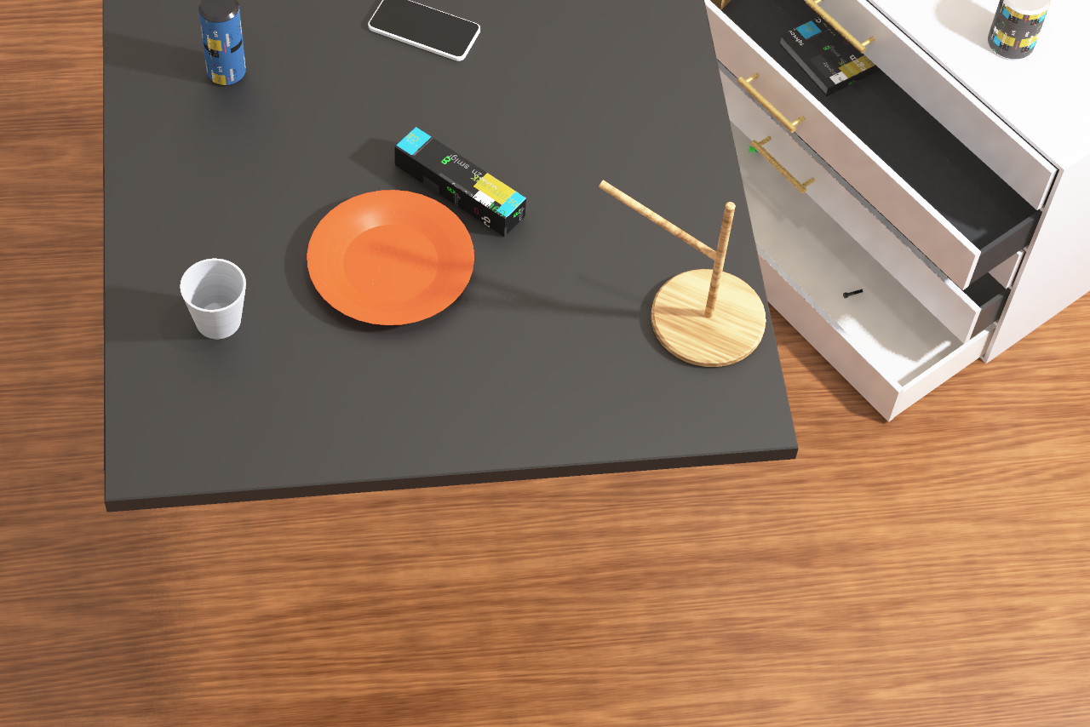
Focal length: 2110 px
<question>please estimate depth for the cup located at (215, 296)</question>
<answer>approximately 266 cm</answer>
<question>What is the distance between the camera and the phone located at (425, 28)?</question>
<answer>approximately 293 cm</answer>
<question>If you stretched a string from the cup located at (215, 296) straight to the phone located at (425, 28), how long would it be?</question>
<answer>approximately 53 cm</answer>
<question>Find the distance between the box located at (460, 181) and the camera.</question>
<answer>approximately 274 cm</answer>
